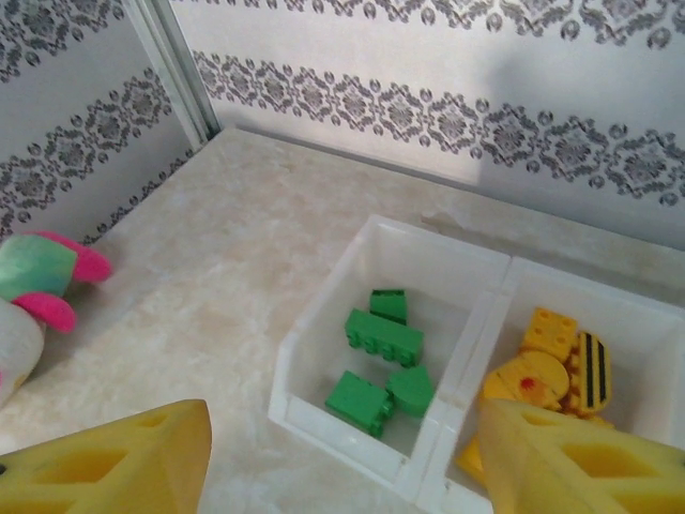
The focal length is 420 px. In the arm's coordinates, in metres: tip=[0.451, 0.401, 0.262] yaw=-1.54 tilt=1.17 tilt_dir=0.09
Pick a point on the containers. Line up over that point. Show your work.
Containers: pixel (353, 437)
Where the gripper would land: below the picture
Error right in the picture ≈ -0.024 m
Error up in the picture ≈ 0.062 m
Picture right, in the arm's axes = (cos(yaw), sin(yaw)) = (cos(-1.54), sin(-1.54)) = (0.031, -1.000)
Picture up, in the arm's axes = (-sin(yaw), cos(yaw)) = (1.000, 0.031)
Move = error right × picture right + error up × picture up = -0.024 × (0.031, -1.000) + 0.062 × (1.000, 0.031) = (0.061, 0.026) m
Target = tip + move = (0.451, 0.401) + (0.061, 0.026) = (0.512, 0.427) m
Distance to move = √(0.061² + 0.026²) = 0.066 m
Already lined up (within 0.02 m)? 0.066 ≥ 0.02, so no
